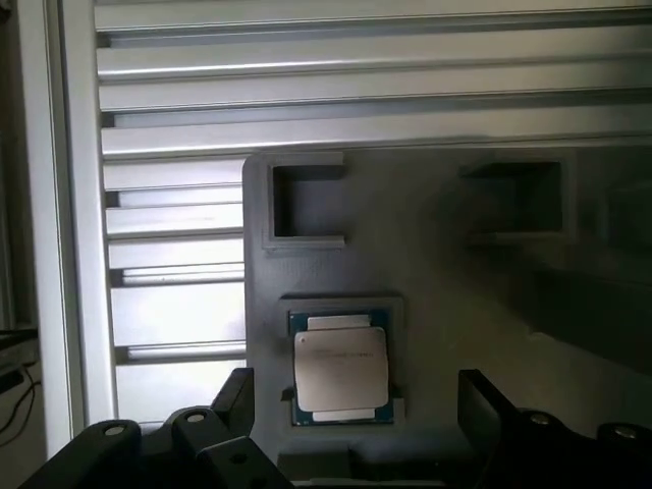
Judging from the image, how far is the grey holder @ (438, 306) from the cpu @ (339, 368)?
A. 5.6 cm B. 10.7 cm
A.

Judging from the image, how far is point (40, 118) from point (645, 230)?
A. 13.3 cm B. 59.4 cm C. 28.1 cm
C.

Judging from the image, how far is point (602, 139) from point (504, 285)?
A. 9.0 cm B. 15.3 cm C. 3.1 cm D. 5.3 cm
A.

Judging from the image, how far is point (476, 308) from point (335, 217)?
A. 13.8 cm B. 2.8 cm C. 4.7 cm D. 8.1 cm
D.

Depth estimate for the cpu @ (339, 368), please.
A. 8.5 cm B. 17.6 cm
B.

